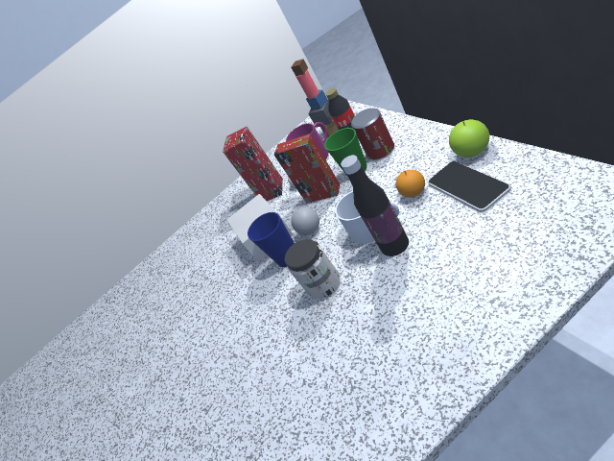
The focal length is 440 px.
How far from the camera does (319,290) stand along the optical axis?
0.89 m

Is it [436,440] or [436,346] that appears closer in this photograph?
[436,440]

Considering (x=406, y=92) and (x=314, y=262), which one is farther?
(x=406, y=92)

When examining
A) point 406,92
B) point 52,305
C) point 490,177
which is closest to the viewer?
point 490,177

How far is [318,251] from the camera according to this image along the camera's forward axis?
33.85 inches

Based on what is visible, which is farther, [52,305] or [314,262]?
[52,305]

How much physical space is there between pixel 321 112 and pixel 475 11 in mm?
442

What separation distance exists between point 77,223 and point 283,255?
688mm

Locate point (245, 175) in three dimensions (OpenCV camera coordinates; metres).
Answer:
(-0.167, -0.148, 1.184)

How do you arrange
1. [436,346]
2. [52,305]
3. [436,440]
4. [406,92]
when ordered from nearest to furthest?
[436,440]
[436,346]
[52,305]
[406,92]

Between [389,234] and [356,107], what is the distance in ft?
2.07

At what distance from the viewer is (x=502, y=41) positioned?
1.11 meters

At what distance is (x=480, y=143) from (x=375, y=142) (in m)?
0.25

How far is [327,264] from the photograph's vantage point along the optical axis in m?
0.88

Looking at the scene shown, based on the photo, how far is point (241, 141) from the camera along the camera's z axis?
3.669 ft

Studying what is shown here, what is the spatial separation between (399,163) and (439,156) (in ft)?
0.31

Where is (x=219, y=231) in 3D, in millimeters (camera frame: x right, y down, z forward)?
(-252, 4, 1260)

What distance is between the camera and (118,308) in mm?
1243

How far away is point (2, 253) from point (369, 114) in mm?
1068

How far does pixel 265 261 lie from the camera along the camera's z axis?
1074mm

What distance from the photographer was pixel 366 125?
106.0 centimetres

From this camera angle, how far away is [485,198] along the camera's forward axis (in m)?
0.88

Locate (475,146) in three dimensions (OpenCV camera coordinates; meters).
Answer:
(0.345, -0.172, 0.935)
